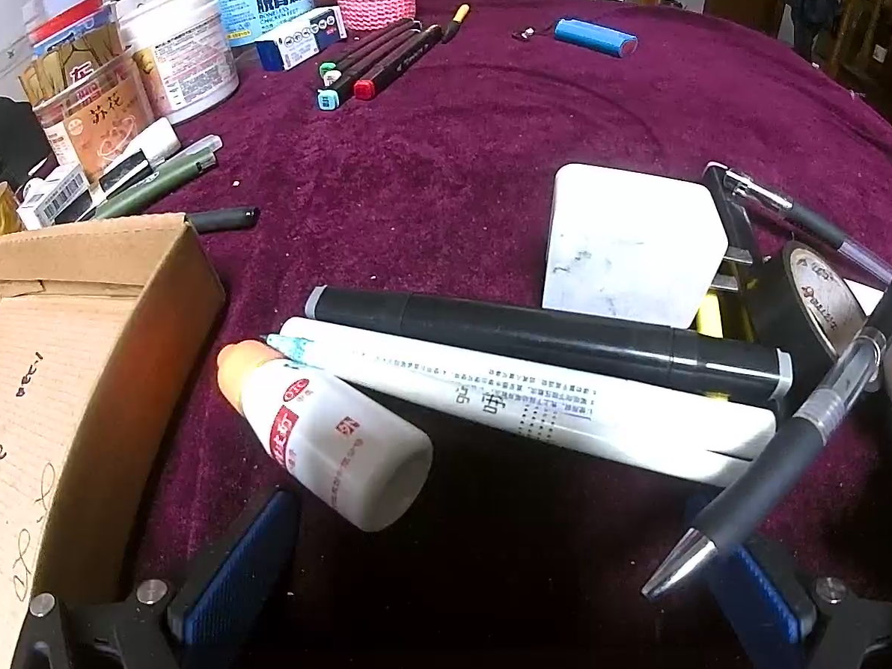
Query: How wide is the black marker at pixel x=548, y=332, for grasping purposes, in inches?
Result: Looks like 0.6 in.
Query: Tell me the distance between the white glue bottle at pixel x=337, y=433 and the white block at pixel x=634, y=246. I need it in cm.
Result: Roughly 9.0 cm in a straight line.
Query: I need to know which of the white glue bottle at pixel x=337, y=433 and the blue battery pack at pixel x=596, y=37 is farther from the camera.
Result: The blue battery pack, by depth.
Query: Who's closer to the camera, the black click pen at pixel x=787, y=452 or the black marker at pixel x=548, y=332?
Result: I'd say the black click pen.
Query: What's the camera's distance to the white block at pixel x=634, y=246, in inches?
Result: It's about 4.7 in away.
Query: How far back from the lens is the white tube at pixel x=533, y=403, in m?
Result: Approximately 0.112 m.
